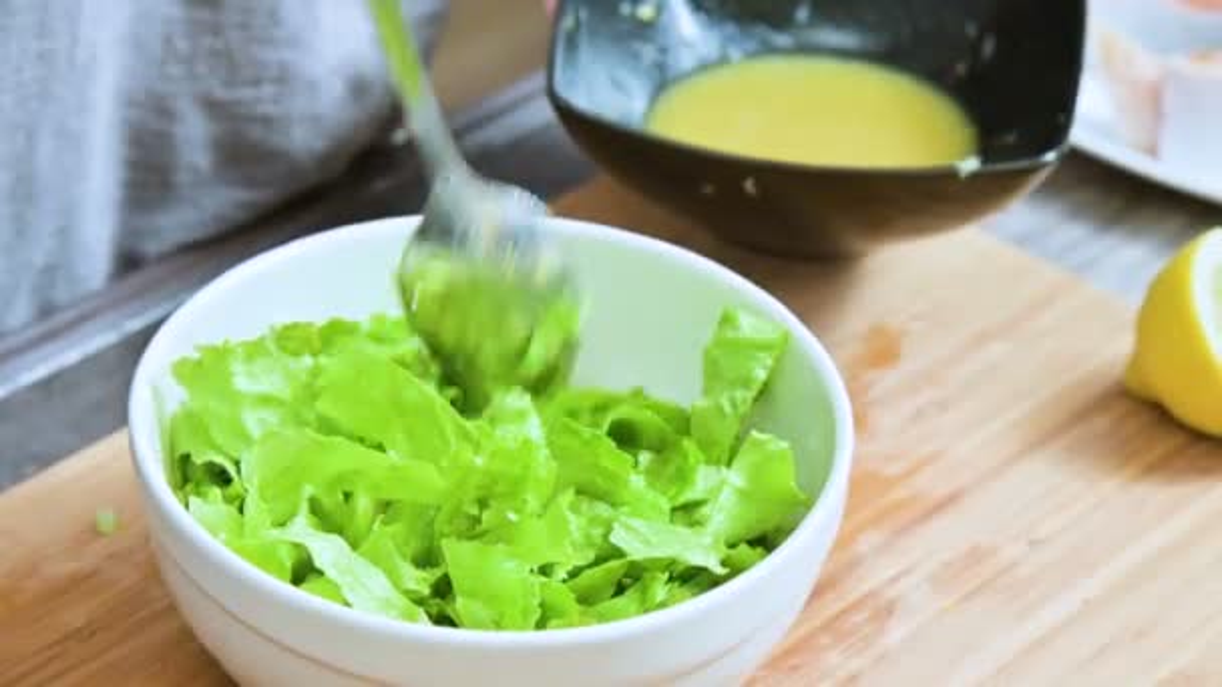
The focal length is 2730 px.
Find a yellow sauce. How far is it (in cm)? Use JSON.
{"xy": [815, 113], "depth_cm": 88.1}
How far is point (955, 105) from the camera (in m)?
0.894
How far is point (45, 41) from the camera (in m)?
0.809
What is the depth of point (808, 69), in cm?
90.8
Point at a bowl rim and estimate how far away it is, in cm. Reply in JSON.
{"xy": [477, 637], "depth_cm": 61.1}
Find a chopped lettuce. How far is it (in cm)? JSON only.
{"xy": [481, 467], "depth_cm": 66.4}
